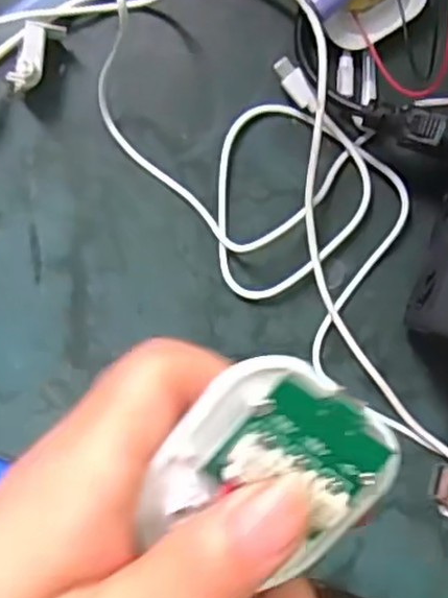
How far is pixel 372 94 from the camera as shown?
348 mm

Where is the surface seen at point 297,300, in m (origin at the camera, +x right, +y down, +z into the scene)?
(0.035, 0.001, 0.358)

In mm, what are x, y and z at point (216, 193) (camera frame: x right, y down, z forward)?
(-3, -50, 357)

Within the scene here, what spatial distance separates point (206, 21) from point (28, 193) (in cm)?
11.7

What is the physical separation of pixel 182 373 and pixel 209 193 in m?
0.205

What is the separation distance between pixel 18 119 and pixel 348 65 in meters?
0.158

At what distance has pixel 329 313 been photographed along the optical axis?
0.350 m

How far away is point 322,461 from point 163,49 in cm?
25.8

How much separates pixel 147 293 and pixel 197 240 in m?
0.035

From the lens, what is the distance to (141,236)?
363mm

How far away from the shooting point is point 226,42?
35.7 centimetres

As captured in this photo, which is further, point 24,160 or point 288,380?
point 24,160

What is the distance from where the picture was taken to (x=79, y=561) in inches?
5.46

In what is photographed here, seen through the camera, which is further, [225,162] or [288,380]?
[225,162]

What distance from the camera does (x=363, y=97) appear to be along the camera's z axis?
349mm

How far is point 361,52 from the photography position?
34.9cm

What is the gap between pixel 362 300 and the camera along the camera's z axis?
1.156 ft

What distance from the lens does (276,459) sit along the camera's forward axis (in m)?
0.154

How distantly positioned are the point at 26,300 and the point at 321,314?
0.142 meters

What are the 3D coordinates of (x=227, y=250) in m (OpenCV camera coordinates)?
(0.002, -0.023, 0.357)
